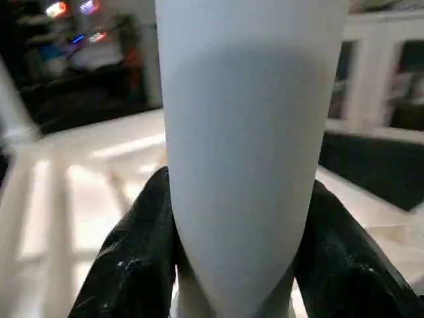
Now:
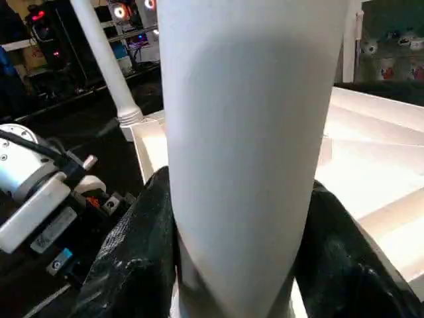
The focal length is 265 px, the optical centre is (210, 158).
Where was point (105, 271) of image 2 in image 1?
on the gripper
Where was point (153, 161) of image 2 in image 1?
[31, 199]
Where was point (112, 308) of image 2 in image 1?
on the gripper
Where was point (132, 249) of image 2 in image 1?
on the gripper
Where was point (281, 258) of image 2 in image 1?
on the gripper
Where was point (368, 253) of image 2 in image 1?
on the gripper
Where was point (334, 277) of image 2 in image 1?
on the gripper
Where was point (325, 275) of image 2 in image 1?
on the gripper
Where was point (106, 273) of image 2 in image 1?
on the gripper
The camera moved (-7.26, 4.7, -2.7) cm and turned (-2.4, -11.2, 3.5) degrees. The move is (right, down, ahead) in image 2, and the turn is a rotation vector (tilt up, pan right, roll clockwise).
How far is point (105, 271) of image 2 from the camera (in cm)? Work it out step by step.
In image 1: it moves with the camera, so can't triangulate
Depth by eye ≈ 5.1 cm
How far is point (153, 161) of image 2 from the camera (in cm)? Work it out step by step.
In image 1: (31, 199)
Lens distortion: small
Corrected for the turn = (31, 199) rotated by (2.4, 11.2, -3.5) degrees = (101, 192)
Parallax in x = 101 - 153 = -52 px
Pixels from centre = 101 - 210 = -109 px
Depth = (focal length * move right - pixels from centre * move ahead) / parallax = (265 * (-7.26) - (-109) * (-2.7)) / (-52) = (-1923.9 - 294.3) / (-52) = -2218.2 / (-52) = 42.7 cm
